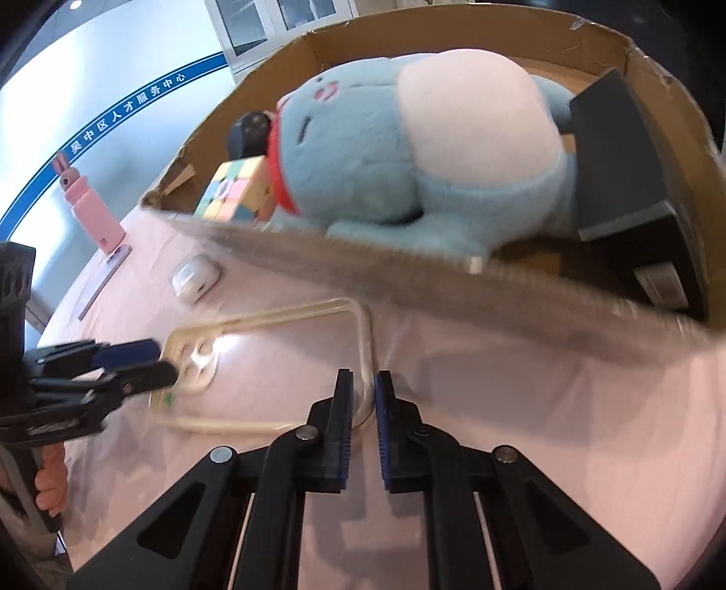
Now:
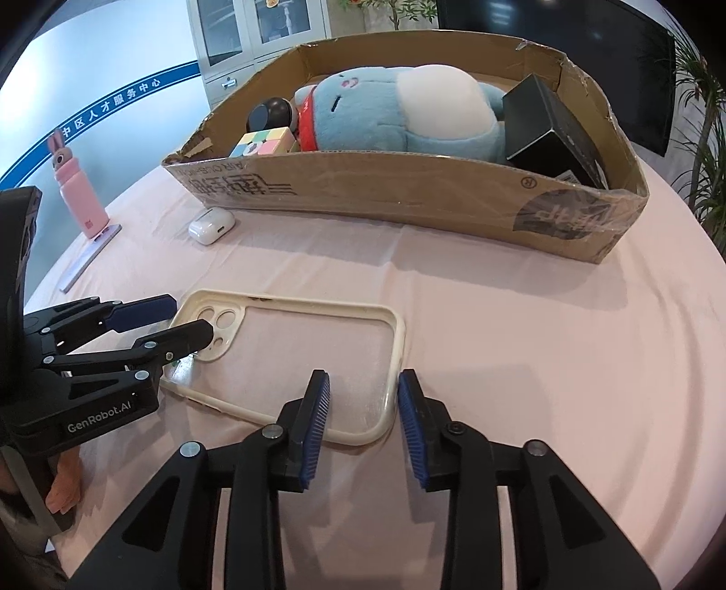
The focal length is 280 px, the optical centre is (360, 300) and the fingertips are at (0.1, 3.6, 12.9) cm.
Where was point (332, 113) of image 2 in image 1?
[300, 147]
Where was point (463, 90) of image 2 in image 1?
[510, 95]
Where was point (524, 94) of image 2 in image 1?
[603, 100]
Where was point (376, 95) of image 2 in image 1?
[364, 111]
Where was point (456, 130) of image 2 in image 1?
[497, 170]
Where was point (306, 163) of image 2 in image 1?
[262, 237]
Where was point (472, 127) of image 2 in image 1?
[523, 163]
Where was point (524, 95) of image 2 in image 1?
[603, 102]
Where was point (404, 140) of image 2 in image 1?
[412, 186]
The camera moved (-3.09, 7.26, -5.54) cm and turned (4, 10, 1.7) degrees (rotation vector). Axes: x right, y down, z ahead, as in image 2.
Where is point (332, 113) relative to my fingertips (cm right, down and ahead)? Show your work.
Same point in image 1: (300, 147)
Lens distortion: significant, but it mostly cancels in the depth
With the camera's turn undone = (300, 147) rotated by (-4, -10, -1.7) degrees = (245, 167)
Disparity in x = 245 - 332 = -87 px
Pixels from centre = 245 - 360 = -115 px
Depth = (focal length * move right - pixels from centre * move ahead) / disparity = (280 * (-3.09) - (-115) * (-5.54)) / (-87) = (-865.2 - 637.1) / (-87) = -1502.3 / (-87) = 17.3 cm
Right of the camera ~ -2.0 cm
Down from the camera ~ -13.8 cm
Offset = (right, down, depth) - fingertips = (-2.0, -13.8, 17.3) - (0.1, 3.6, 12.9) = (-2.1, -17.4, 4.4) cm
If I closed now, would that point be between the fingertips? no
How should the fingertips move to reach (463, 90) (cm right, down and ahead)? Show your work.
Same point in image 1: (510, 95)
Lens distortion: too large to triangulate
Depth ~ 15.6 cm
Right of the camera ~ 7.8 cm
Down from the camera ~ -15.8 cm
Offset = (right, down, depth) - fingertips = (7.8, -15.8, 15.6) - (0.1, 3.6, 12.9) = (7.7, -19.4, 2.7) cm
If I closed now, would that point be between the fingertips? no
